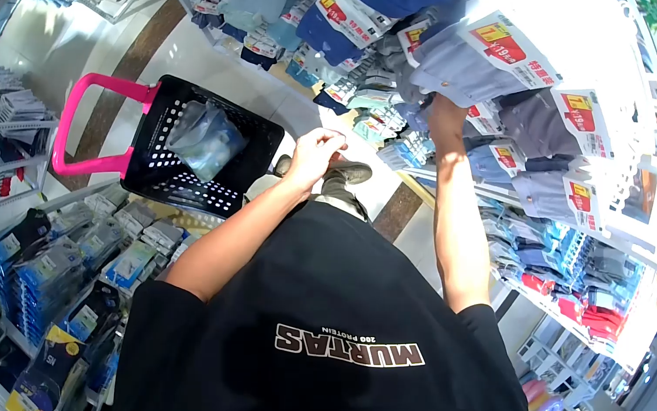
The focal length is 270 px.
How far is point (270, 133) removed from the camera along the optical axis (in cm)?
131.5

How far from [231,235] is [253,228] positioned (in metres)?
0.033

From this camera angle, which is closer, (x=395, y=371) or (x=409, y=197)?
(x=395, y=371)

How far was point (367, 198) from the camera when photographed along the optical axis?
5.153ft

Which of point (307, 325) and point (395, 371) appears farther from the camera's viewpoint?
point (307, 325)

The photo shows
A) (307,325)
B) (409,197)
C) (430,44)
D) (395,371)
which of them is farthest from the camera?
(409,197)

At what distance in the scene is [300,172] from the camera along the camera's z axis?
0.399m

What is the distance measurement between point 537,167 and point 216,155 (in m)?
1.163

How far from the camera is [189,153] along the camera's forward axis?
3.418 ft

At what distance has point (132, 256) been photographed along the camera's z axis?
0.701 m

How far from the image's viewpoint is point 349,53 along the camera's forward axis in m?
0.442

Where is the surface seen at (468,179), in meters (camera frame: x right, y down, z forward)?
(0.216, -0.046, 0.376)

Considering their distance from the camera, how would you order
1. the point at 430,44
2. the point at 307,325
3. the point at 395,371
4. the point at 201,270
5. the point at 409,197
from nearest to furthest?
the point at 395,371 → the point at 307,325 → the point at 430,44 → the point at 201,270 → the point at 409,197

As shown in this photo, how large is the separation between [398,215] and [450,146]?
141.8cm

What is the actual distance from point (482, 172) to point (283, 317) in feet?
1.984

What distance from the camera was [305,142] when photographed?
0.421 metres

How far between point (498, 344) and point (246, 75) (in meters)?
1.507

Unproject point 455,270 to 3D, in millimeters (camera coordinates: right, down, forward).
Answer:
(193, 94, 364)

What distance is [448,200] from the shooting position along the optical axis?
1.269 ft

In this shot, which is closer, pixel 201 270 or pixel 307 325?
pixel 307 325

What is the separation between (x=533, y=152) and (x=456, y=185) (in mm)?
142

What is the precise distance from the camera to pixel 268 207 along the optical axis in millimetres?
382

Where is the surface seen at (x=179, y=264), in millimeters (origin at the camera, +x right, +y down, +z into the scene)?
(-212, 77, 329)
